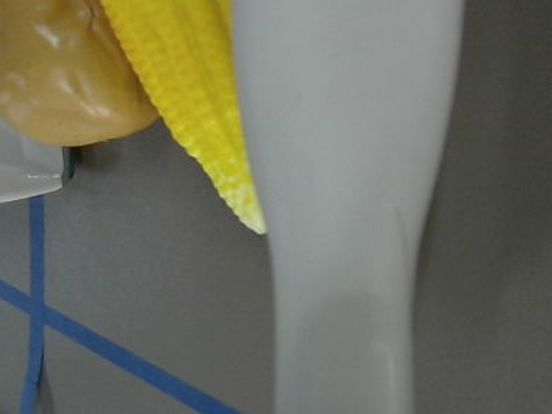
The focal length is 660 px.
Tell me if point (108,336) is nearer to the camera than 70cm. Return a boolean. True
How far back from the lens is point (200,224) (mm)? 241mm
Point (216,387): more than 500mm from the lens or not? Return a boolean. False
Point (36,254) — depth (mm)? 303mm
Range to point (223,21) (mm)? 171mm
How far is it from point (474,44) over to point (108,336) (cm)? 19.7cm
